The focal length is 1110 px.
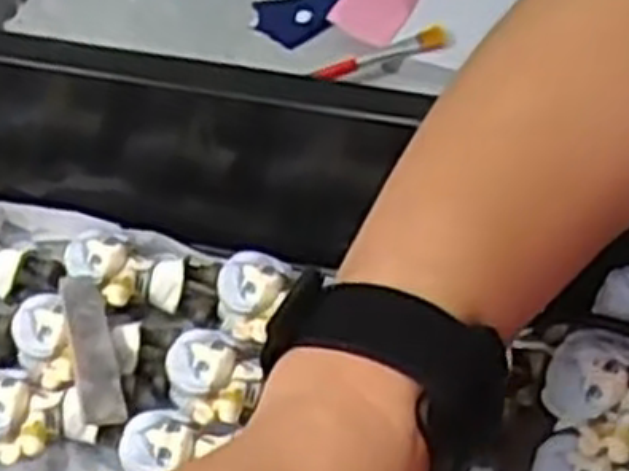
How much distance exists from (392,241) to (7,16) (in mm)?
340

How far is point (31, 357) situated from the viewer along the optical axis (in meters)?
0.408

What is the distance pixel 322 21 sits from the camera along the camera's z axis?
507 millimetres

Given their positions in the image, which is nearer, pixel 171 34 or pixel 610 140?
pixel 610 140

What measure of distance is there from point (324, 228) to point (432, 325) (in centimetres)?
17.7

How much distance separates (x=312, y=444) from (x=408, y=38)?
280 mm

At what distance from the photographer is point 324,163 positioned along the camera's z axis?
1.467 feet

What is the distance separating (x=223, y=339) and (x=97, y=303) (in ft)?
0.163

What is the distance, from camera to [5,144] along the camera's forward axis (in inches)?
19.01

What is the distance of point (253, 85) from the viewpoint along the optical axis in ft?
1.286

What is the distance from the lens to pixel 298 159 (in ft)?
1.466

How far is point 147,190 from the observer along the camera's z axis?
0.456 meters

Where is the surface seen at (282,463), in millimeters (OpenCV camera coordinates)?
(-7, 51, 247)

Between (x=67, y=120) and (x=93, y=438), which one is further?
(x=67, y=120)

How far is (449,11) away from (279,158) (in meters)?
0.111

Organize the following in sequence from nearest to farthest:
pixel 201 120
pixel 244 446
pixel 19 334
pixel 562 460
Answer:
1. pixel 244 446
2. pixel 562 460
3. pixel 19 334
4. pixel 201 120

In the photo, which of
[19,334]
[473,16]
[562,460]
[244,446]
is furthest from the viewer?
[473,16]

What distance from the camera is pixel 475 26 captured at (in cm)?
49.9

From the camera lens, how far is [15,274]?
1.420ft

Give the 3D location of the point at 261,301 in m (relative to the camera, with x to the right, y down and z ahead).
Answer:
(-0.019, 0.024, 0.411)

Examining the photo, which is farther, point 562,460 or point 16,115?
point 16,115

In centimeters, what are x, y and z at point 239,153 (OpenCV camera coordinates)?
(-3.0, -3.3, 45.0)

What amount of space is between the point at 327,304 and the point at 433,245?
0.031 m
